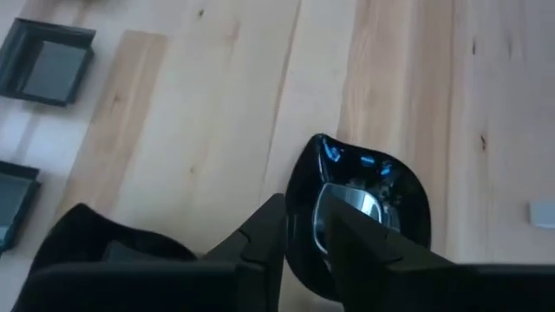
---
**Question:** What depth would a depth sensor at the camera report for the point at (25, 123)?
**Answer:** 202 mm

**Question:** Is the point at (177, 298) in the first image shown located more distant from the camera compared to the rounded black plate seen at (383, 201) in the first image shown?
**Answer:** no

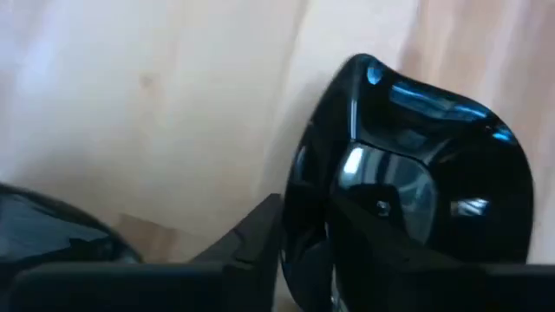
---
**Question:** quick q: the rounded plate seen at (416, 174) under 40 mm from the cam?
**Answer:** no

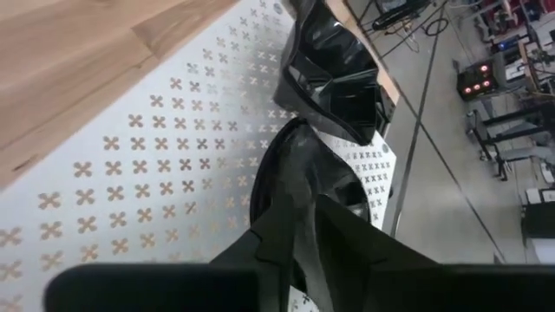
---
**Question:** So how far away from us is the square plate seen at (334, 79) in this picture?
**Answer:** 241 mm

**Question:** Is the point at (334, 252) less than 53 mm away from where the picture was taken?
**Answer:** no

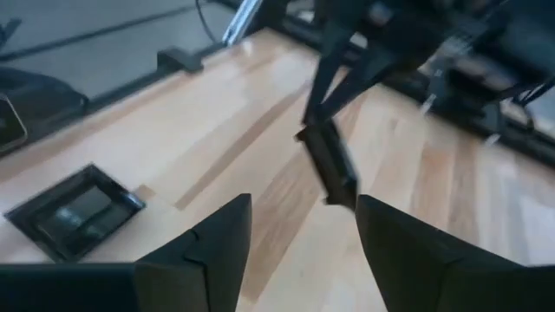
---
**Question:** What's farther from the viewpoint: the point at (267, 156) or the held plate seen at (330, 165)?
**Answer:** the point at (267, 156)

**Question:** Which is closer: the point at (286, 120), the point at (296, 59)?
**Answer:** the point at (286, 120)

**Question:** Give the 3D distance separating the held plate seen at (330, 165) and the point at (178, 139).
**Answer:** 192 mm

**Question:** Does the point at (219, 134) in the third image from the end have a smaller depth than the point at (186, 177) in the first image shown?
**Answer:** yes

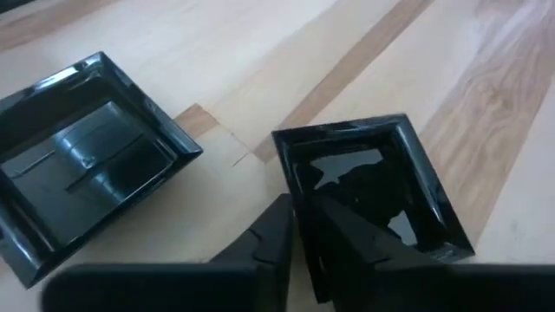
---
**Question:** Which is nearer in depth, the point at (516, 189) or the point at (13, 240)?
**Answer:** the point at (13, 240)

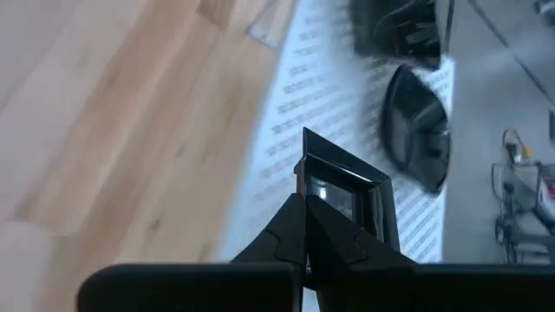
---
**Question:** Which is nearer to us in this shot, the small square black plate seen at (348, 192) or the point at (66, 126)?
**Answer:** the small square black plate seen at (348, 192)

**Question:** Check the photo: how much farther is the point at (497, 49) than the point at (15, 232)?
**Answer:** 2712 mm

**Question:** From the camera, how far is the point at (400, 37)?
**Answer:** 241 mm

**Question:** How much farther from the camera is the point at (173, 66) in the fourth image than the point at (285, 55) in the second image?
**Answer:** 256 mm

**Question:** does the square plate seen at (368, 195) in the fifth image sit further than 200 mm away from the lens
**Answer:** no

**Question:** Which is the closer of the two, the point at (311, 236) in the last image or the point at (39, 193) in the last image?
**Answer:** the point at (311, 236) in the last image

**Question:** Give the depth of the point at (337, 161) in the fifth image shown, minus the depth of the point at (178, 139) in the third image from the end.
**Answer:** -171 mm

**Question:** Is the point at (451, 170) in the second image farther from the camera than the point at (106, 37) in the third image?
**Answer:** no

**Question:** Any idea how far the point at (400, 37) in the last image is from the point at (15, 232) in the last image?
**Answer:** 349 mm

